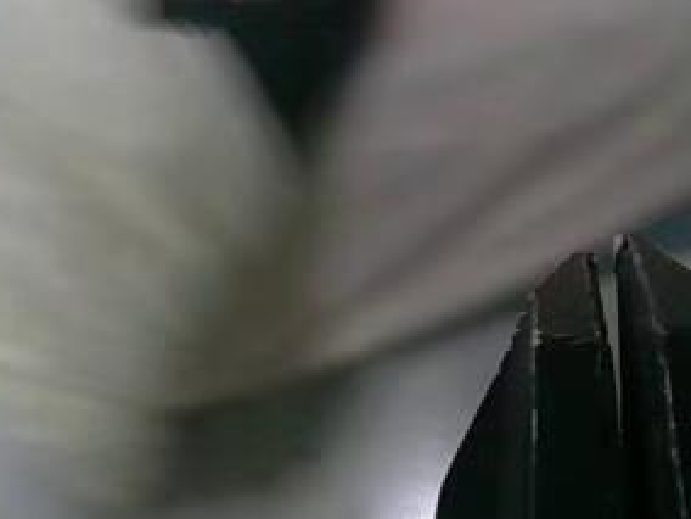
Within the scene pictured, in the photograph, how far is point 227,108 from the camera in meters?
0.298

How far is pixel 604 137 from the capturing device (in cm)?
42.4

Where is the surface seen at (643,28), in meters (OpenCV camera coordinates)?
(0.117, -0.090, 0.369)

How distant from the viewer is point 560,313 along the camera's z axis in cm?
8.9

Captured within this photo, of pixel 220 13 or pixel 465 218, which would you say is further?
pixel 465 218

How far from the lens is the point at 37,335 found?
0.939 ft

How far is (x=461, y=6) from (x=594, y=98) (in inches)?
3.13

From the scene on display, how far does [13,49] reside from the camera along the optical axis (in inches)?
10.22

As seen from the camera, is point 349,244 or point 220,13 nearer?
point 220,13

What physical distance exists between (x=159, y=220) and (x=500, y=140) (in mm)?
163

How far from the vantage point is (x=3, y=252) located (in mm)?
273

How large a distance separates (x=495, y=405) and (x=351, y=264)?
0.368m

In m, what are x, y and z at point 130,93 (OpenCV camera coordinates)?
(-0.057, -0.045, 0.274)

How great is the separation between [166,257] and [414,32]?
0.122 metres

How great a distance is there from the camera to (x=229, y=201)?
12.66 inches

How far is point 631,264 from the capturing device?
9.3 cm

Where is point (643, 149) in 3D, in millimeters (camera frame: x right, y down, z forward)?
(138, -50, 442)

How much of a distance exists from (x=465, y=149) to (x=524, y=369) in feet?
1.063

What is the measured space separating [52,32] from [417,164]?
0.577 feet

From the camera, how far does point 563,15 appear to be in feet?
1.174
